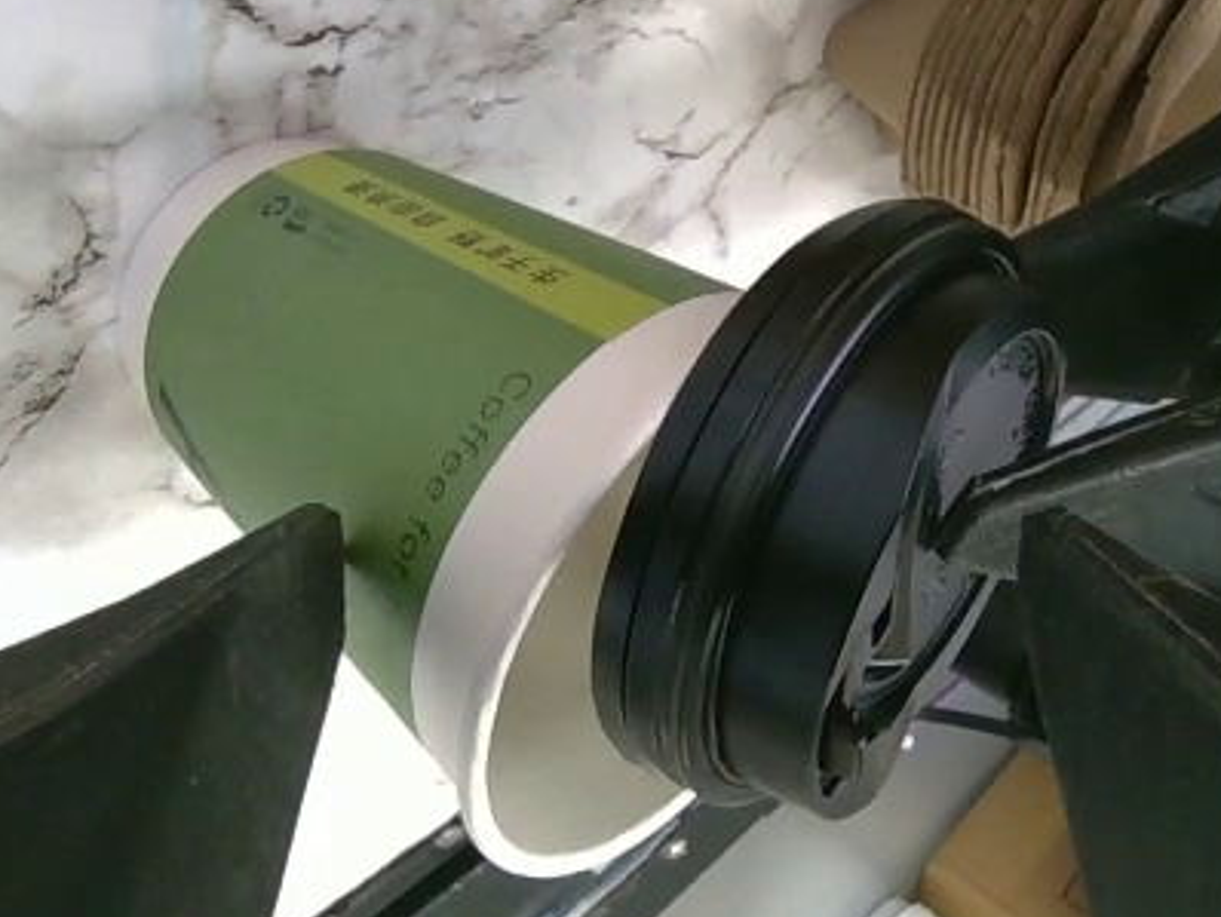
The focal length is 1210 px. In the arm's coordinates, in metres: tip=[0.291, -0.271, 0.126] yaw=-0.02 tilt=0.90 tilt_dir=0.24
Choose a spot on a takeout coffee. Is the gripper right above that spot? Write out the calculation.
Takeout coffee: pixel (375, 354)
Spot straight below the gripper: (191, 238)
Error right in the image ≈ -0.009 m, after correcting for the viewing angle (in raw pixels, the point is right of the landing spot)
Error up in the image ≈ 0.013 m, after correcting for the viewing angle (in raw pixels, the point is below the landing spot)
Image right, in the arm's axes = (cos(yaw), sin(yaw)) = (cos(-0.02), sin(-0.02)) = (1.000, -0.020)
Image up, in the arm's axes = (-sin(yaw), cos(yaw)) = (0.020, 1.000)
Move = error right * image right + error up * image up = -0.009 * (1.000, -0.020) + 0.013 * (0.020, 1.000) = (-0.009, 0.013) m
Target = tip + move = (0.291, -0.271) + (-0.009, 0.013) = (0.282, -0.258) m
Length of the move = sqrt((-0.009)^2 + 0.013^2) = 0.016 m
Lined up (within 0.02 m)? 0.016 < 0.02, so yes
